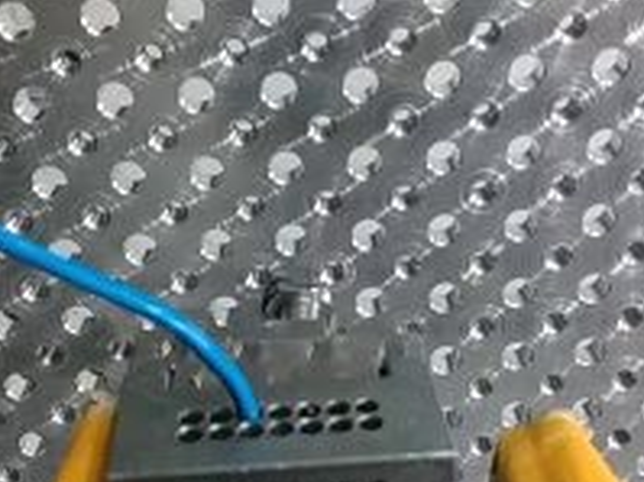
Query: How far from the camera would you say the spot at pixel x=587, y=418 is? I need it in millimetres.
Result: 281
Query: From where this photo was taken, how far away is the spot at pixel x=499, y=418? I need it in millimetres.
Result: 280
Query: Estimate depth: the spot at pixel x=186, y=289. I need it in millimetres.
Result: 262
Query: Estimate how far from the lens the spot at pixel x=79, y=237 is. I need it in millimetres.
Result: 255
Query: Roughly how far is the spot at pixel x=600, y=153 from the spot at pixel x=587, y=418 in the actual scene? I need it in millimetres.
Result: 81
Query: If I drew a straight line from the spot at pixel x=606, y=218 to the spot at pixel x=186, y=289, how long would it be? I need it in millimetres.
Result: 113
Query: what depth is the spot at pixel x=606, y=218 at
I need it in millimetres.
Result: 255
